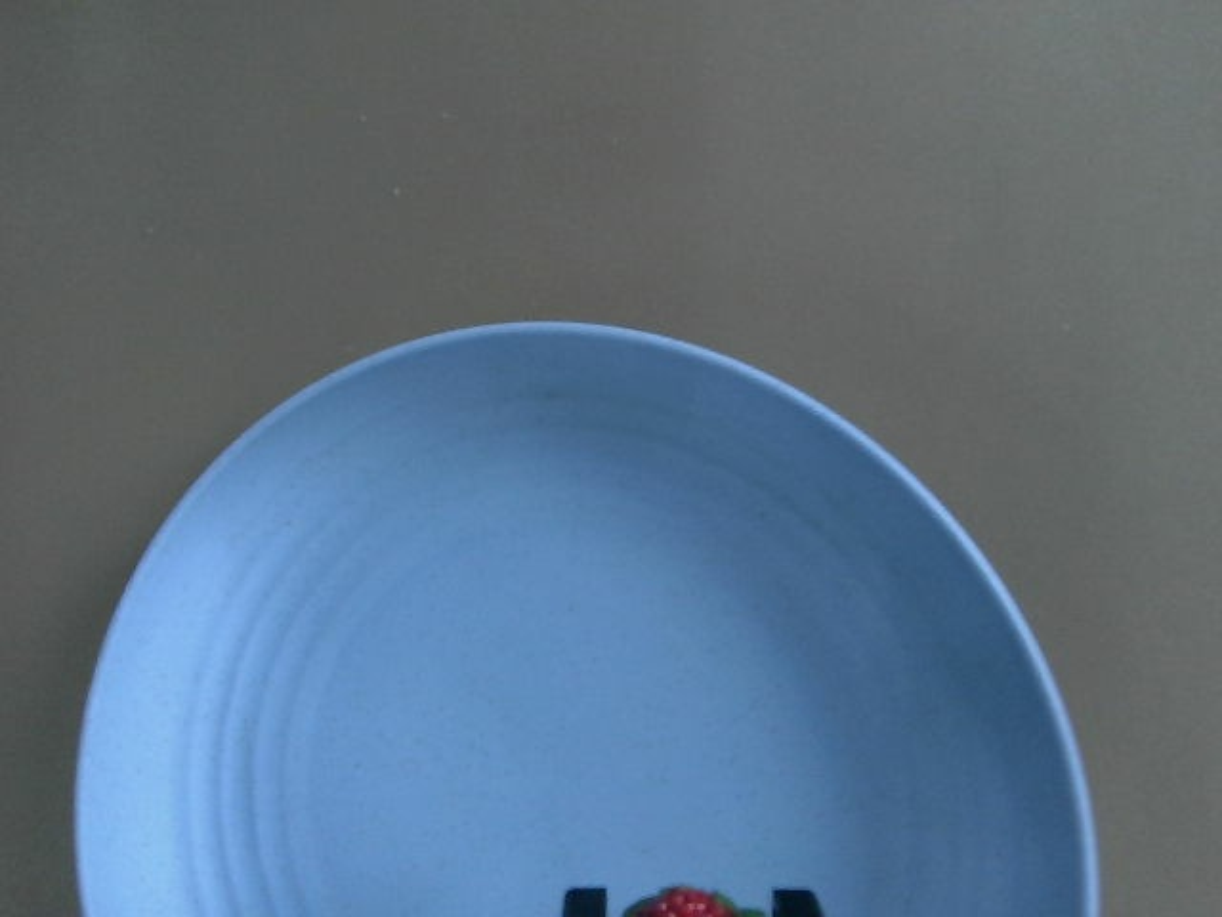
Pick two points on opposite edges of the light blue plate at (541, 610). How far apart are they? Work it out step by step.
Actual size ≈ 20.5 cm
Edge pixels: (115, 619), (1020, 619)
Size in the image = 1020 - 115 = 905 px
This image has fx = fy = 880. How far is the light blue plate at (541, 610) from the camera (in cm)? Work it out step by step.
Depth = focal length * actual size / size in the image = 880 * 20.5 / 905 = 19.9 cm
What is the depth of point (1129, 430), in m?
0.199
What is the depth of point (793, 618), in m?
0.204
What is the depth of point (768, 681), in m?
0.207
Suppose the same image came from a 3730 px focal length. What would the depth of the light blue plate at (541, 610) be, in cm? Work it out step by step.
Depth = focal length * actual size / size in the image = 3730 * 20.5 / 905 = 84.5 cm
